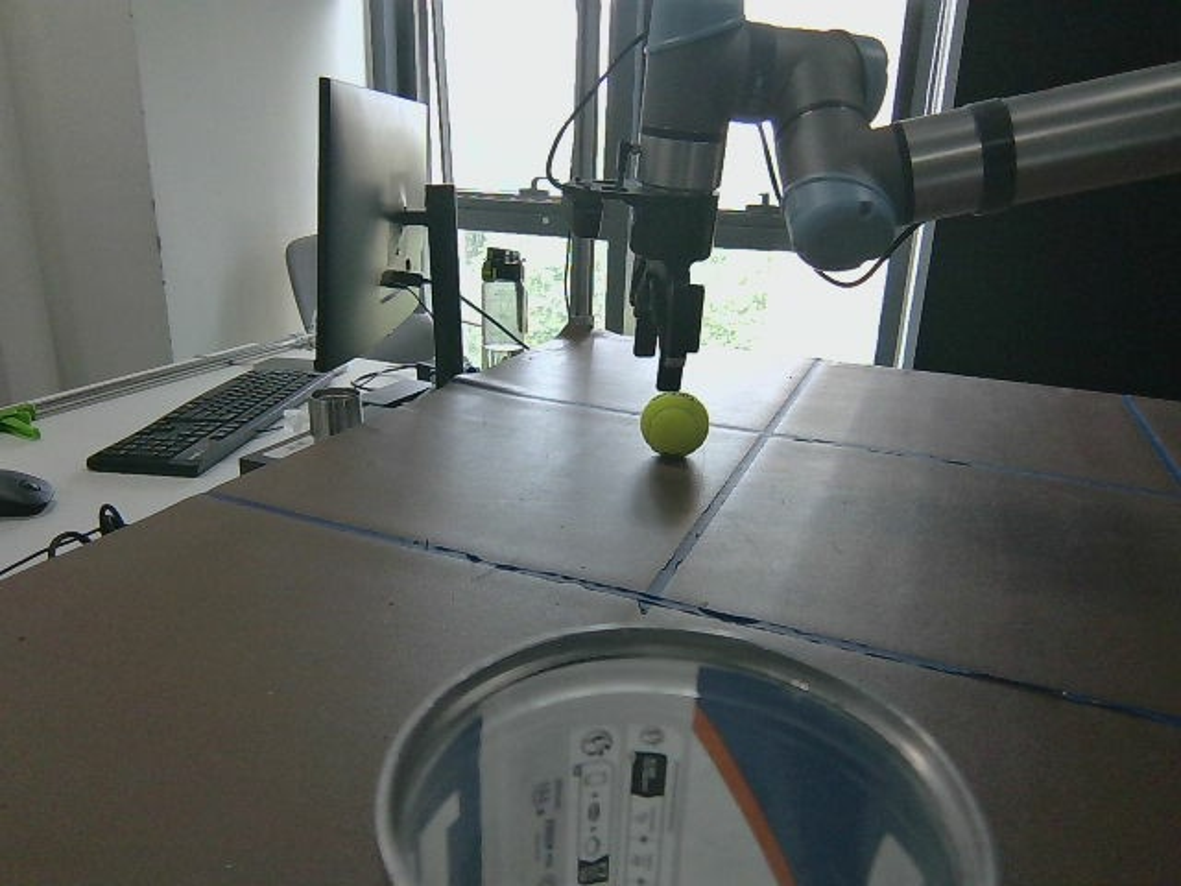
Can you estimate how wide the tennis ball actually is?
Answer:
~66 mm
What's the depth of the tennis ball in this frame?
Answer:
~817 mm
